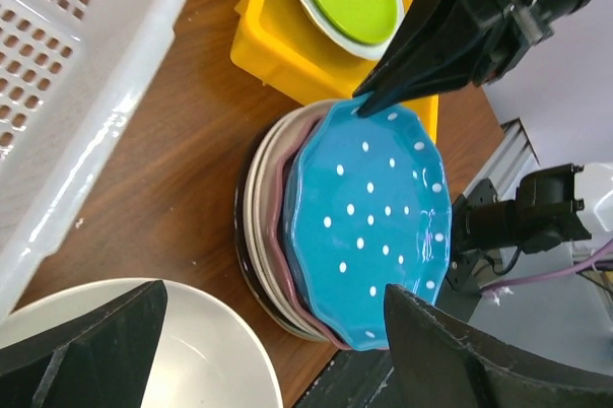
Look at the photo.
Input: how far do I still have to push forward to be even with the blue dotted plate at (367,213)
Report lengths in centimetres.
Output: 13.4 cm
Input: fingers to the white plastic bin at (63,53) how far
Report lengths in centimetres.
Output: 25.5 cm
Input: teleop check: sideways distance from claw to the blue dotted plate (centimetres)?
Output: 6.7 cm to the right
